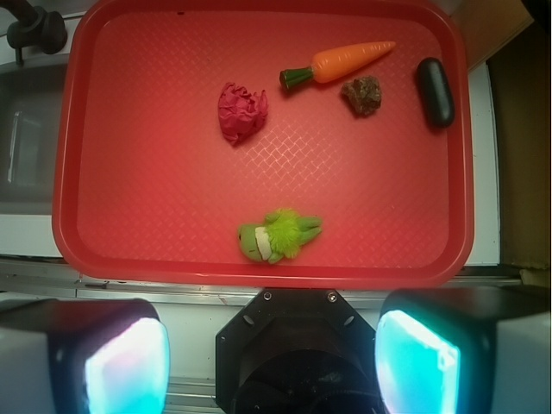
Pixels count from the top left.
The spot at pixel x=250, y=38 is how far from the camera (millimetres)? 296 mm
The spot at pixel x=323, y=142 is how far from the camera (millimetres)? 286 mm
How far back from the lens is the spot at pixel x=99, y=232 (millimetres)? 284 mm
